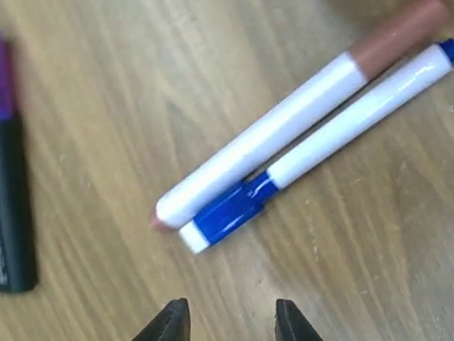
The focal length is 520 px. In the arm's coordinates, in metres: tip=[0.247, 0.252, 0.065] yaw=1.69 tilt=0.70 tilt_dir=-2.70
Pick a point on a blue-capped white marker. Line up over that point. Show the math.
Blue-capped white marker: at (241, 202)
Spot straight below the gripper: (269, 267)
Gap right in the picture ≈ -0.008 m
Gap up in the picture ≈ 0.026 m
Picture right, in the arm's axes = (cos(yaw), sin(yaw)) = (cos(1.69), sin(1.69)) = (-0.119, 0.993)
Picture up, in the arm's axes = (-sin(yaw), cos(yaw)) = (-0.993, -0.119)
Move = gap right * picture right + gap up * picture up = -0.008 * (-0.119, 0.993) + 0.026 * (-0.993, -0.119) = (-0.025, -0.011) m
Goal = tip + move = (0.247, 0.252) + (-0.025, -0.011) = (0.222, 0.241) m
Length of the move = sqrt((-0.025)^2 + (-0.011)^2) = 0.027 m
Lined up already (within 0.02 m)? 0.027 >= 0.02, so no
